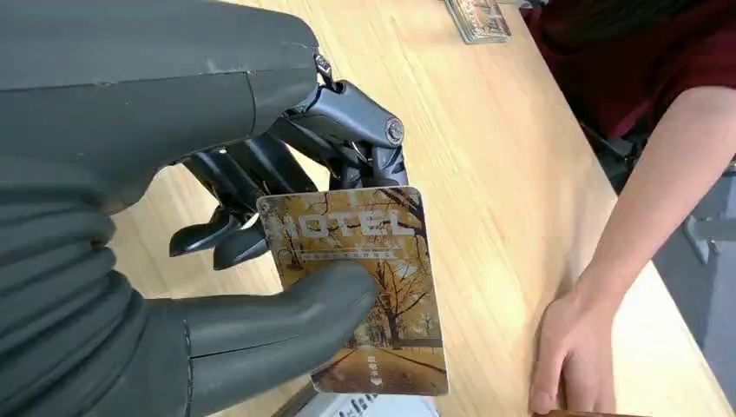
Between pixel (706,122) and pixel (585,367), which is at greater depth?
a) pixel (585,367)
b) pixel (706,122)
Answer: b
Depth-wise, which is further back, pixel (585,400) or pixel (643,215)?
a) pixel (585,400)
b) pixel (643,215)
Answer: b
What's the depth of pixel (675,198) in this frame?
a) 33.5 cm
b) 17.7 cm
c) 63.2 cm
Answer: a
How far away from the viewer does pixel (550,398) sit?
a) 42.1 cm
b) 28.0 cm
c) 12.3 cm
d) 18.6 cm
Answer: b
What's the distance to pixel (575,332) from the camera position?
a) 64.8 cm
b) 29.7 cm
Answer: b
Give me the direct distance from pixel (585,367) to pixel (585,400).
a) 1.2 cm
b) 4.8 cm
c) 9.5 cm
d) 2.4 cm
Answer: d
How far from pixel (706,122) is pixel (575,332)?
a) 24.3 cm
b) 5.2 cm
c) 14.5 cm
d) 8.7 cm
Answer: a
